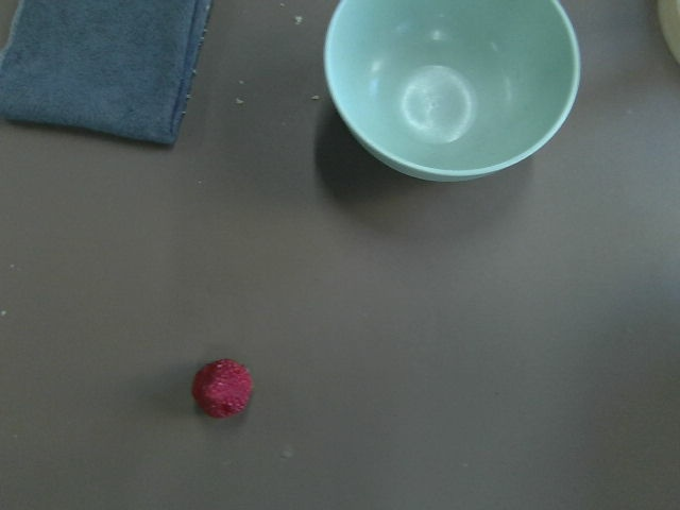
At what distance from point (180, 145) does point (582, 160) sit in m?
0.254

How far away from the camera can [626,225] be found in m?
0.299

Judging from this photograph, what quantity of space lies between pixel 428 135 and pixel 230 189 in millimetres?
128

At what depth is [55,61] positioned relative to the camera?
31.6 cm

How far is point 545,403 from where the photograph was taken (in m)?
0.281

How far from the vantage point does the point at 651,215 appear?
0.300m

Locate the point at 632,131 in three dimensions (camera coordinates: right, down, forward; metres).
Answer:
(0.184, -0.077, 0.310)

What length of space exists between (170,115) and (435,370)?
0.731ft

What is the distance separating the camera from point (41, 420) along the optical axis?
283mm

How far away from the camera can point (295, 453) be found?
0.278 metres

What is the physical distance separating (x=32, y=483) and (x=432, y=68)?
1.123 feet

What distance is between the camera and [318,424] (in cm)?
28.1

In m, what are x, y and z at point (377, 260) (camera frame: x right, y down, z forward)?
(0.022, 0.004, 0.297)

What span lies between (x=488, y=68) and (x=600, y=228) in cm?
12.0

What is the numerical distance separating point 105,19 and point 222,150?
120mm

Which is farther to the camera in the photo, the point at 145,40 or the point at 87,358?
the point at 145,40

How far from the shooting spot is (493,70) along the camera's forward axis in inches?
11.95

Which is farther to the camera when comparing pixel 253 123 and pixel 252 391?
pixel 253 123

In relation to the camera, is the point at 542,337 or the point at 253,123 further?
the point at 253,123

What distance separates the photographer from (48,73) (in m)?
0.312

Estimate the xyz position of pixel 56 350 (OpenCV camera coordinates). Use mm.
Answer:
(-169, 57, 291)
